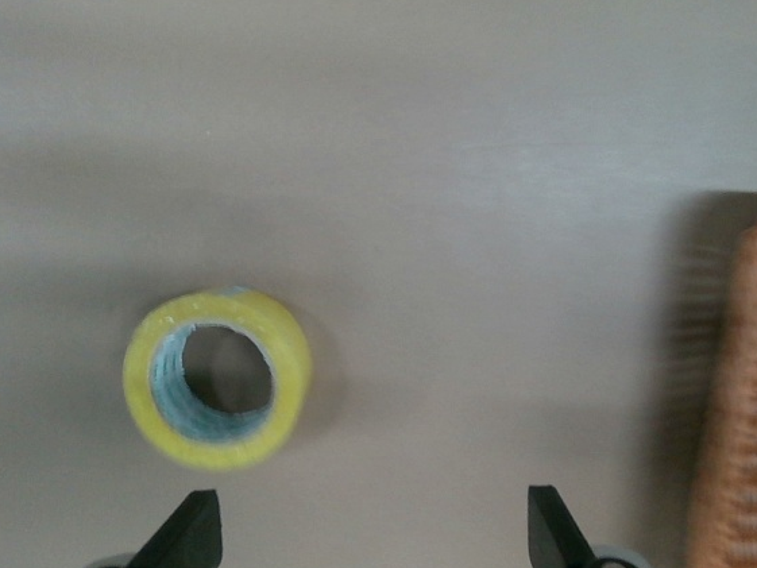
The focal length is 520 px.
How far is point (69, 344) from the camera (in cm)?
34.8
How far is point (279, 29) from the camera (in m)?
0.328
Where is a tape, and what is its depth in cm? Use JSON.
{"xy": [200, 436], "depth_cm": 32.3}
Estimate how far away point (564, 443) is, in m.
0.376
